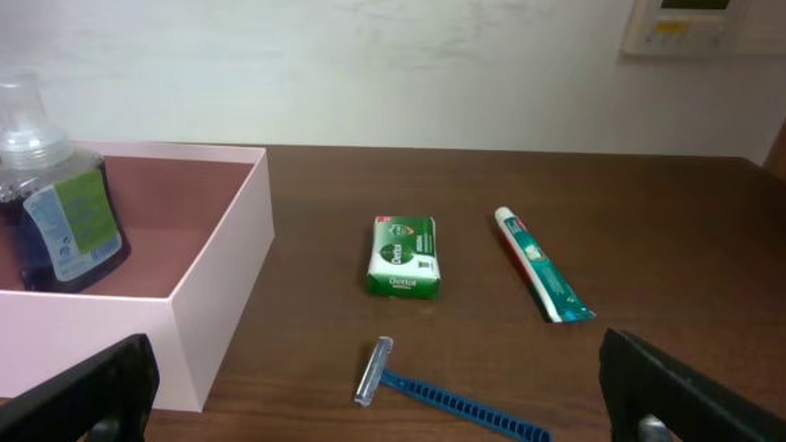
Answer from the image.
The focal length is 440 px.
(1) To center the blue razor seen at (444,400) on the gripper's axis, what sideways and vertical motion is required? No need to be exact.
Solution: right by 5cm and down by 16cm
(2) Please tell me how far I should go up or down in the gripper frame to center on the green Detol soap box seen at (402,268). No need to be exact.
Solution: down by 12cm
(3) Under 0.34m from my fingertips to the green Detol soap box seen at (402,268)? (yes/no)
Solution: yes
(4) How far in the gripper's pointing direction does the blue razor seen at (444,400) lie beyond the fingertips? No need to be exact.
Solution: 12cm
